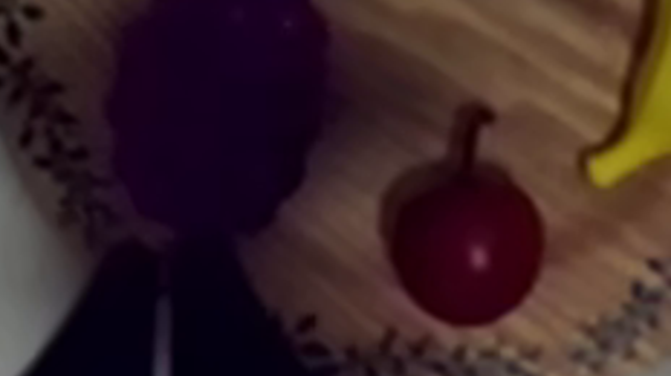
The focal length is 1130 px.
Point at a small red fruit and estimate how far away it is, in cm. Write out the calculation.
Location: (467, 241)
Opposite edges: (391, 261), (526, 193)
Apparent span = √((526 − 391)² + (261 − 193)²) = 151 px
Actual span ≈ 4.4 cm
Distance from the camera = focal length × actual span ÷ apparent span = 1130 × 4.4 ÷ 151 = 32.9 cm
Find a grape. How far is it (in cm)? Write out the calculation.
Location: (218, 70)
Opposite edges: (117, 56), (325, 56)
Apparent span = 325 − 117 = 208 px
Actual span ≈ 6.1 cm
Distance from the camera = focal length × actual span ÷ apparent span = 1130 × 6.1 ÷ 208 = 33.1 cm
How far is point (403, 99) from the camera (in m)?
0.350
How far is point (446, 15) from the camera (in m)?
0.347
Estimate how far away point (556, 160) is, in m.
0.340
